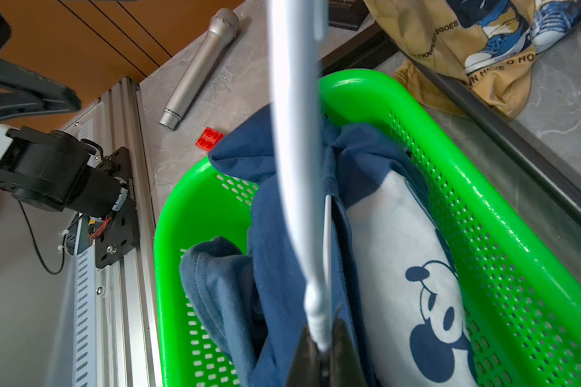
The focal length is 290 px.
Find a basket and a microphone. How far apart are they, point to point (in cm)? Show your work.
Basket: at (566, 379), depth: about 17.9 cm
Microphone: at (221, 32), depth: about 53.1 cm
Offset across the image: about 48.2 cm
Depth offset = 53.1 - 17.9 = 35.2 cm
Total distance = sqrt(offset across the image^2 + depth offset^2) = sqrt(48.2^2 + 35.2^2) = 59.7 cm
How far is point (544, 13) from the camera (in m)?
0.302
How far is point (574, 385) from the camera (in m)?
0.175
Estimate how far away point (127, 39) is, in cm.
61.4
